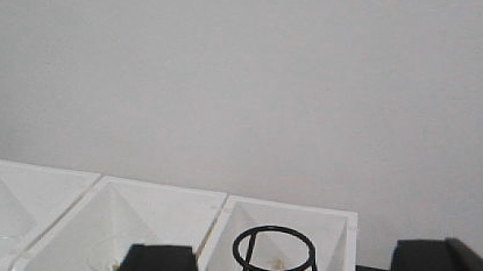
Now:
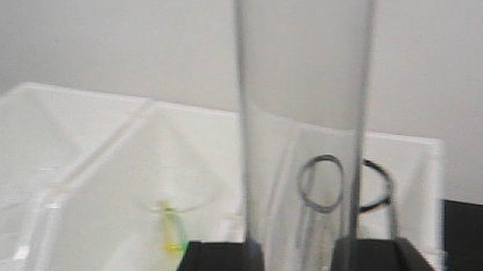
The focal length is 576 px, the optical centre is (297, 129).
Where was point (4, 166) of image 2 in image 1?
out of view
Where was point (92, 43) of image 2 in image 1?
[52, 124]
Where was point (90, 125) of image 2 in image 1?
[47, 197]
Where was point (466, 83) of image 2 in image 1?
[377, 161]
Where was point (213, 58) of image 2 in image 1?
[162, 138]
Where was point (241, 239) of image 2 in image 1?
out of view
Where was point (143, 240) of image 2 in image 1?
out of view
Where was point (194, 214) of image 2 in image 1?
out of view
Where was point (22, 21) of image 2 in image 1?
out of view
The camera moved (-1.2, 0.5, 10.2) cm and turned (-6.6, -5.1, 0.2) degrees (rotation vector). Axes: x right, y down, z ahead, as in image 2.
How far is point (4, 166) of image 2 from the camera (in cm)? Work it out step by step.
Same point in image 1: out of view, so can't triangulate
Depth ≈ 62.1 cm
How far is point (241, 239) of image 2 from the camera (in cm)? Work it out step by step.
Same point in image 1: out of view, so can't triangulate
Depth ≈ 45.4 cm
